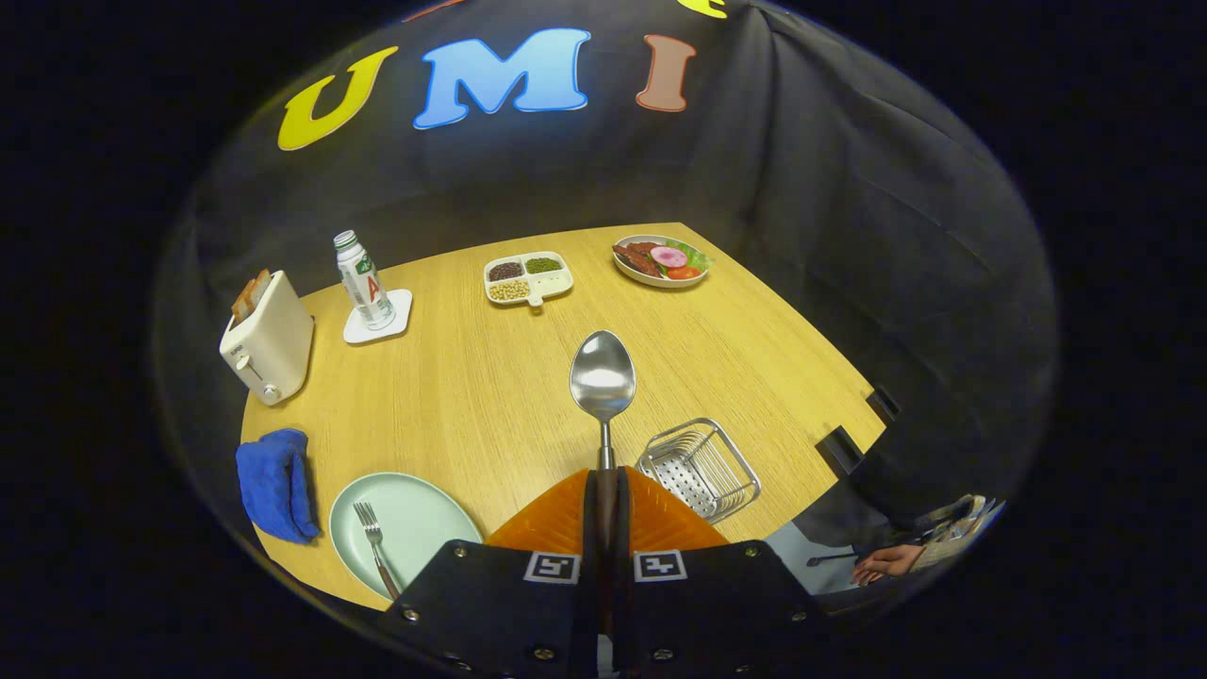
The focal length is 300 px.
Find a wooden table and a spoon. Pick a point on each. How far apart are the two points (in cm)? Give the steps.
Wooden table: pixel (754, 349), depth ~ 45.3 cm
Spoon: pixel (603, 382), depth ~ 17.4 cm
Difference in the image plane ~ 23.5 cm
Depth difference = 45.3 - 17.4 = 27.9 cm
Total distance = sqrt(difference in the image plane**2 + depth difference**2) = sqrt(23.5**2 + 27.9**2) = 36.5 cm
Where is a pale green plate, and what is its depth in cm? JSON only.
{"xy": [415, 514], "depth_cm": 21.6}
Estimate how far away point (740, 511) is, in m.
0.259
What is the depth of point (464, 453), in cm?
29.6
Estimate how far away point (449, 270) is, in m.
0.564
